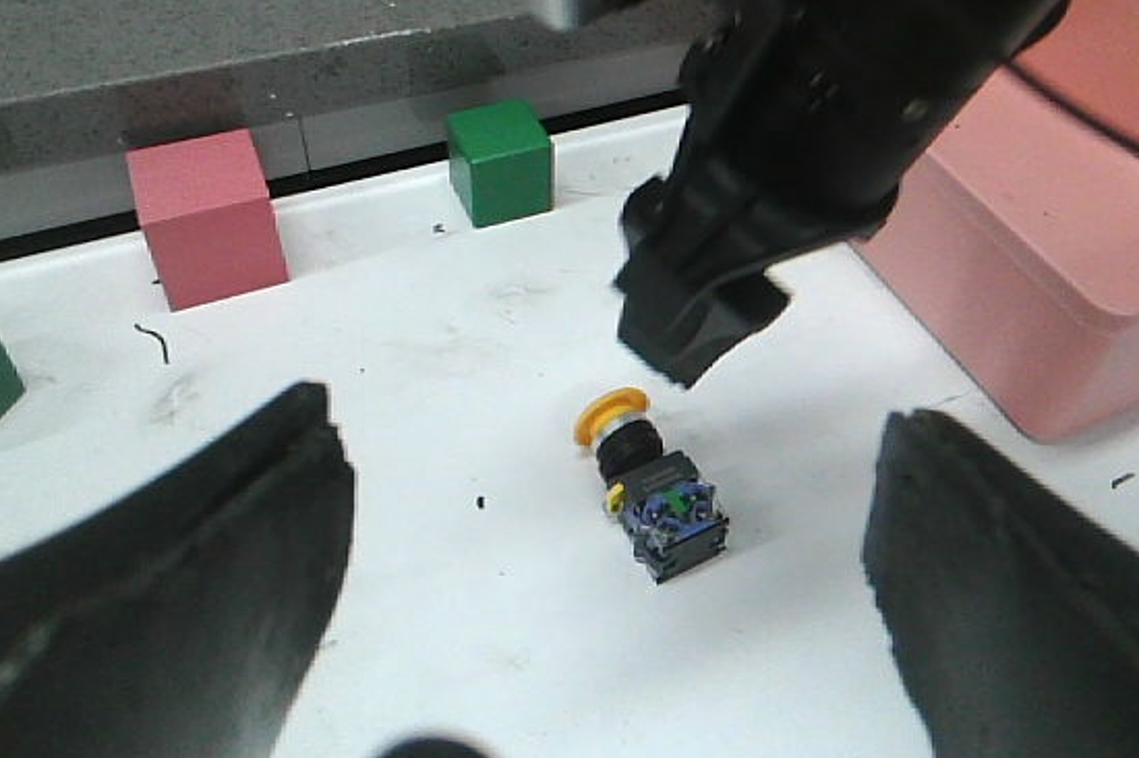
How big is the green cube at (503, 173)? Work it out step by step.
True span ≈ 6.4 cm
Endpoints: (489, 107), (513, 218)
Span in pixels = sqrt((513 - 489)^2 + (218 - 107)^2) = 114 px
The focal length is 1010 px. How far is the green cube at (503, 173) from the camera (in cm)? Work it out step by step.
Distance = focal length * true span / span in pixels = 1010 * 6.4 / 114 = 56.7 cm
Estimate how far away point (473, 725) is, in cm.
36.7
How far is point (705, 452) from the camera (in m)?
0.464
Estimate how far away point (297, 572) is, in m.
0.098
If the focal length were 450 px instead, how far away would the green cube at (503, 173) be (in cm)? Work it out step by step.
Distance = focal length * true span / span in pixels = 450 * 6.4 / 114 = 25.3 cm
